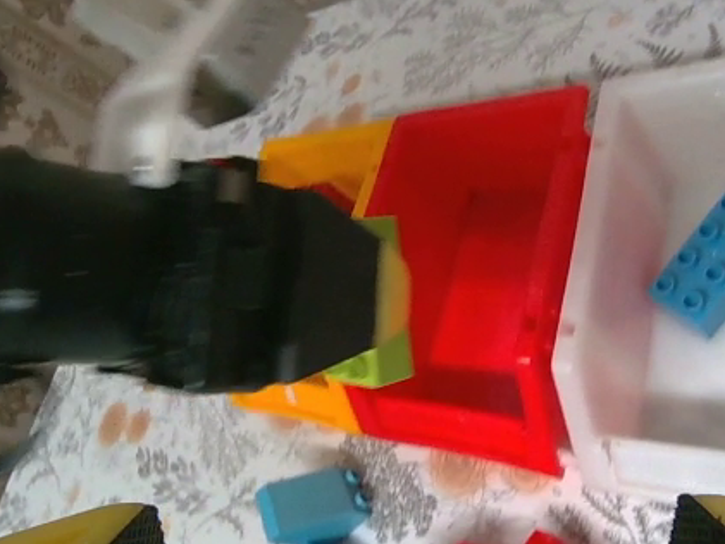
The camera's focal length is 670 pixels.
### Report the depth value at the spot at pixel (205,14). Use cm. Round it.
21

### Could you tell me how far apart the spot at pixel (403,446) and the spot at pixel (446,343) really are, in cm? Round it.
7

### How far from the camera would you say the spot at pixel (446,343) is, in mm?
399

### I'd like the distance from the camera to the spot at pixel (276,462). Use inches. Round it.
18

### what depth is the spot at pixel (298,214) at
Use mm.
204

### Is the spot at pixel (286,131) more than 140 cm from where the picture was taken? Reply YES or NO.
NO

